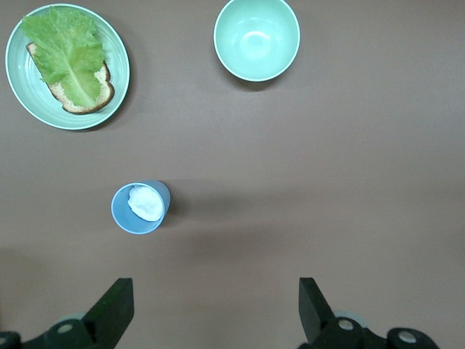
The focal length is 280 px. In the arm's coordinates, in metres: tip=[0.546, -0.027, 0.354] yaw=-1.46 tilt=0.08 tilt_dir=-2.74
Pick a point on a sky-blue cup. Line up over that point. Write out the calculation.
Sky-blue cup: pixel (129, 222)
Spot straight below the gripper: (224, 179)
Error right in the picture ≈ -0.154 m
Error up in the picture ≈ -0.053 m
Picture right, in the arm's axes = (cos(yaw), sin(yaw)) = (cos(-1.46), sin(-1.46)) = (0.111, -0.994)
Picture up, in the arm's axes = (-sin(yaw), cos(yaw)) = (0.994, 0.111)
Move = error right * picture right + error up * picture up = -0.154 * (0.111, -0.994) + (-0.053) * (0.994, 0.111) = (-0.070, 0.147) m
New position = tip + move = (0.546, -0.027) + (-0.070, 0.147) = (0.476, 0.120) m
Distance to move = sqrt((-0.070)^2 + 0.147^2) = 0.163 m
Lined up before the move (within 0.02 m)? 0.163 >= 0.02, so no
